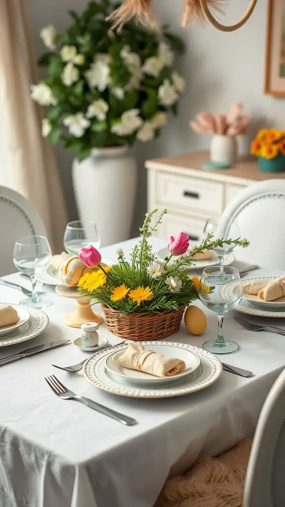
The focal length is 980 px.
1. Quick check: width of the clear water glass at (220,302) (m)? Use a full sentence.
The real width of the clear water glass at (220,302) is roughly 0.08 m.
2. I wonder which is bigger, the white dinner plate at (155,391) or the small side plate at (152,379). Use a full sentence.
Setting the white dinner plate at (155,391) against the small side plate at (152,379), the bigger one is the white dinner plate.
3. how long the clear water glass at (220,302) is (m)? Use a full sentence.
In real life, the clear water glass at (220,302) is about 0.18 m long.
4. How far is the white vase at (106,192) from me, looking through this camera (m)? Use a full sentence.
The white vase at (106,192) appears at a camera distance of 4.32 m.
